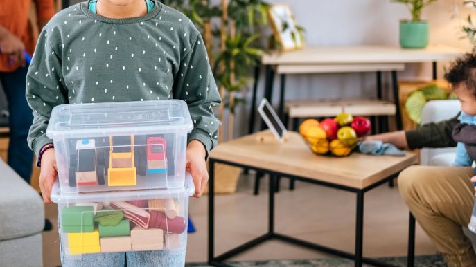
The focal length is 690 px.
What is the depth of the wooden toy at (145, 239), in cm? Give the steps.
Edge pixels: (130, 239), (163, 239)
Actual size ~ 5.3 cm
Size in pixels = 163 - 130 = 33 px
Distance = focal length * actual size / size in pixels = 690 * 5.3 / 33 = 110.8 cm
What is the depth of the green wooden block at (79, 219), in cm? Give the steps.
Edge pixels: (60, 219), (94, 219)
Actual size ~ 5.5 cm
Size in pixels = 94 - 60 = 34 px
Distance = focal length * actual size / size in pixels = 690 * 5.5 / 34 = 111.6 cm
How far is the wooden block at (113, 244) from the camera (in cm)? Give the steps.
Edge pixels: (100, 245), (131, 243)
Actual size ~ 5.0 cm
Size in pixels = sqrt((131 - 100)**2 + (245 - 243)**2) = 31 px
Distance = focal length * actual size / size in pixels = 690 * 5.0 / 31 = 111.3 cm
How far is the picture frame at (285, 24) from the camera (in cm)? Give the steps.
Edge pixels: (275, 3), (294, 50)
Actual size ~ 27.7 cm
Size in pixels = sqrt((294 - 275)**2 + (50 - 3)**2) = 51 px
Distance = focal length * actual size / size in pixels = 690 * 27.7 / 51 = 374.8 cm
